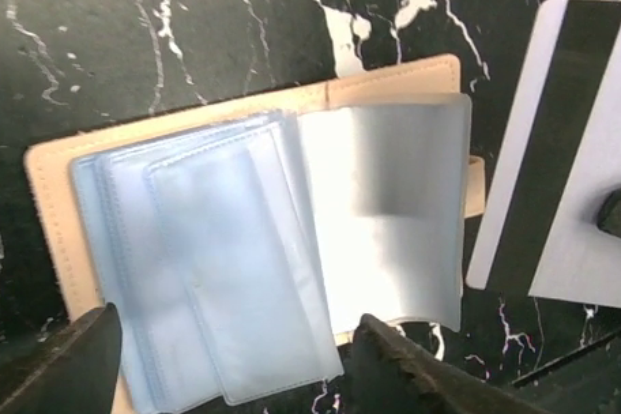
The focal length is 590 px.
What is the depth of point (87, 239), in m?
0.184
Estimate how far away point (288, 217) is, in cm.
20.4
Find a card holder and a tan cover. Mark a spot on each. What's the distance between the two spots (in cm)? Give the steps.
Card holder: at (241, 248), depth ~ 20.1 cm
Tan cover: at (426, 78), depth ~ 21.5 cm
Difference across the image ~ 9.2 cm
Depth difference = 21.5 - 20.1 = 1.4 cm
Distance = sqrt(difference across the image**2 + depth difference**2) = sqrt(9.2**2 + 1.4**2) = 9.3 cm
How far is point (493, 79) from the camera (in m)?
0.236
